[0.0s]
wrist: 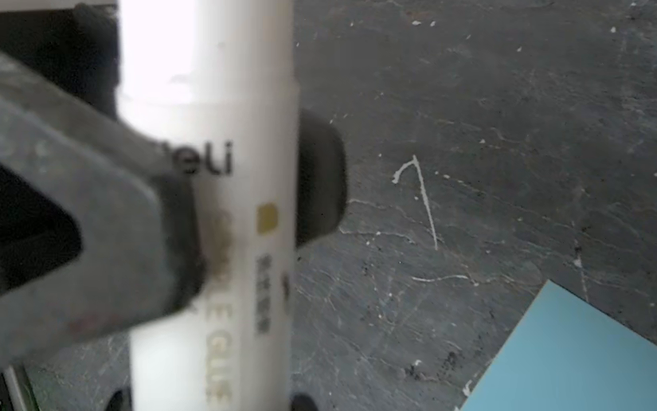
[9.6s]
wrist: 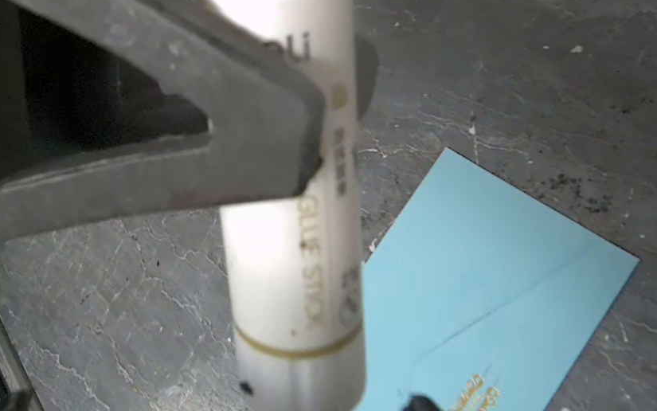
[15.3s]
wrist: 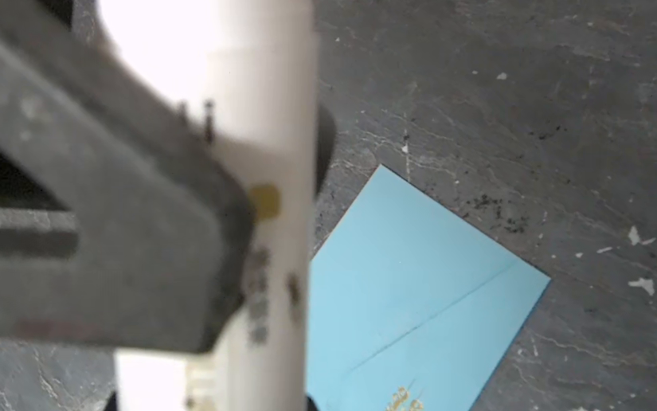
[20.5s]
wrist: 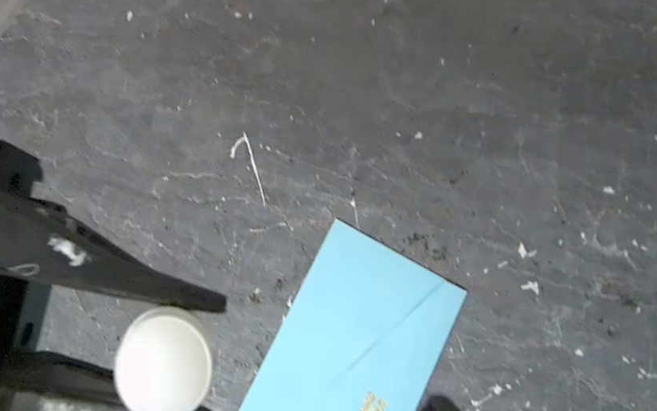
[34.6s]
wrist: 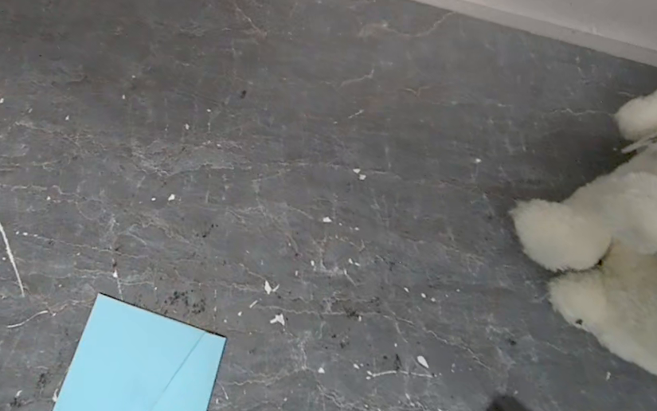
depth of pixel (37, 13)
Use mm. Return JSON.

{"estimate_mm": 514}

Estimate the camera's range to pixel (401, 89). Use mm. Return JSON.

{"estimate_mm": 544}

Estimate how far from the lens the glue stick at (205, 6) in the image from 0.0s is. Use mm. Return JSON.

{"estimate_mm": 58}

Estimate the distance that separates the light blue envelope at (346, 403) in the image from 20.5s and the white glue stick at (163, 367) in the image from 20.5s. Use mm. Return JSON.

{"estimate_mm": 321}

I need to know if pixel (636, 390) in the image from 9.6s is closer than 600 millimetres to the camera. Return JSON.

{"estimate": true}

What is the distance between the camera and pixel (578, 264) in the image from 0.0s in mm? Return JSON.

{"estimate_mm": 353}

